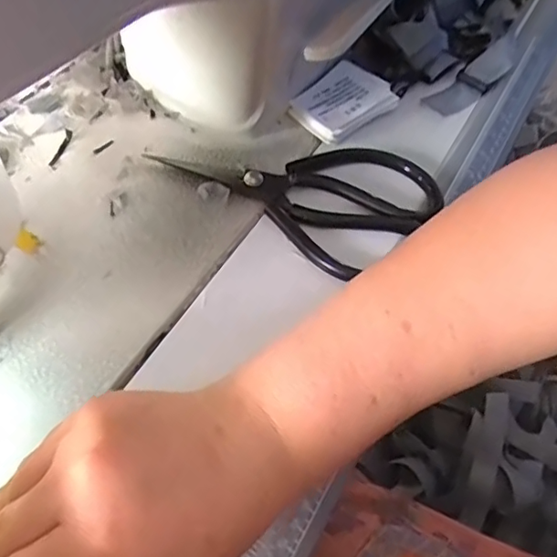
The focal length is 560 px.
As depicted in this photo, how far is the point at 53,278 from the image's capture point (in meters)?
0.310

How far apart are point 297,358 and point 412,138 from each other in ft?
0.726

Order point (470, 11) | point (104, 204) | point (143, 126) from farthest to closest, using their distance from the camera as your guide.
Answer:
point (470, 11) → point (143, 126) → point (104, 204)

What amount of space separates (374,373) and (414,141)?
0.216 metres

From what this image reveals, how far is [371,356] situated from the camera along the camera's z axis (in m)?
0.237

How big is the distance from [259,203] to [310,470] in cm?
17.8

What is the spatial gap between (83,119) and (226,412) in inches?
9.47

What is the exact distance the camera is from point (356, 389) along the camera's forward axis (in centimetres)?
23.2

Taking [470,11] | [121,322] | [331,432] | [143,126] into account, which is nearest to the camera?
[331,432]

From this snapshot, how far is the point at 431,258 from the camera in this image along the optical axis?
0.253m

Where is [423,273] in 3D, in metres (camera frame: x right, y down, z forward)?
(0.064, -0.002, 0.248)

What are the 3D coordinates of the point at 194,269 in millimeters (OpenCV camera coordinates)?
(-49, -5, 325)

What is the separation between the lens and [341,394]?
0.757 feet

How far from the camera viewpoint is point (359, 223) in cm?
34.5

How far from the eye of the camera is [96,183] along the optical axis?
348 mm

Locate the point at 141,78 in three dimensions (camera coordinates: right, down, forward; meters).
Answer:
(-0.093, -0.137, 0.382)

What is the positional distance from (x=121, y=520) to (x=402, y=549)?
0.287 m

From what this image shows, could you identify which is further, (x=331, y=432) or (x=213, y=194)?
(x=213, y=194)

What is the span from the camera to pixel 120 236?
330mm

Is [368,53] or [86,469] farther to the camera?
[368,53]

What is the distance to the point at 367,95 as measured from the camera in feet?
1.310

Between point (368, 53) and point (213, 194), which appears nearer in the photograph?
point (213, 194)

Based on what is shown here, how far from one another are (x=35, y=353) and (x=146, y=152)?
0.490ft
